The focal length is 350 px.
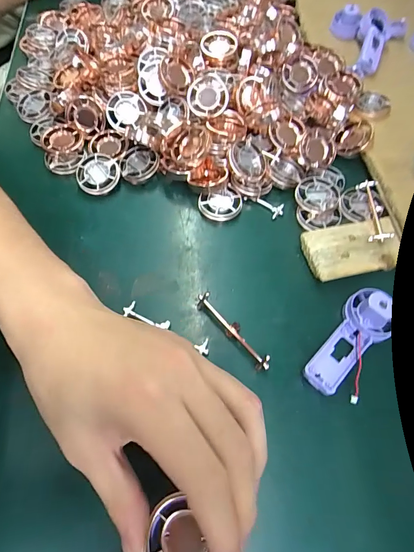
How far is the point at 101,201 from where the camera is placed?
335mm

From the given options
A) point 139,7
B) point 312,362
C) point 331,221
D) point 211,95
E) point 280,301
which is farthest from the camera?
point 139,7

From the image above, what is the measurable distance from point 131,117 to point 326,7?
0.338 meters

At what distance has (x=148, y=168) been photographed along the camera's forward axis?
332mm

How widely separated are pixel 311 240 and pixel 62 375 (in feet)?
0.723

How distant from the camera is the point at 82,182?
0.326 metres

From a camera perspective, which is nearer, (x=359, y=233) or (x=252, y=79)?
(x=359, y=233)

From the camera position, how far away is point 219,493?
140mm

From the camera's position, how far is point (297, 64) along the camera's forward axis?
38.0 cm

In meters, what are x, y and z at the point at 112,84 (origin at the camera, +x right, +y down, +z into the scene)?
(-0.098, -0.197, 0.362)

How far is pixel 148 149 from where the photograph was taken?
1.106 feet

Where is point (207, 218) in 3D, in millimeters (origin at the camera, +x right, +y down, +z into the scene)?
(0, -52, 319)

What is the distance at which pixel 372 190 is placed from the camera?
33.3 centimetres

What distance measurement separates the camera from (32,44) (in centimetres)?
42.0

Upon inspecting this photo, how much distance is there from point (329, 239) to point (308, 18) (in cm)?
36.4

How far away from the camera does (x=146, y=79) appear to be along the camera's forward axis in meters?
0.360

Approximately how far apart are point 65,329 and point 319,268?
0.654 ft

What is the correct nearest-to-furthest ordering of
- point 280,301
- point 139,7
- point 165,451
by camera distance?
point 165,451, point 280,301, point 139,7

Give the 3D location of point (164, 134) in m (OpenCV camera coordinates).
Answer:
(-0.040, -0.131, 0.325)

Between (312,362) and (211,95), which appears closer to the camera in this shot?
(312,362)

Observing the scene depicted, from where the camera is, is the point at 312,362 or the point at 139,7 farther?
the point at 139,7

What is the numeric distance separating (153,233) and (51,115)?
0.584ft

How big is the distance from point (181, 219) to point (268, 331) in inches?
5.08
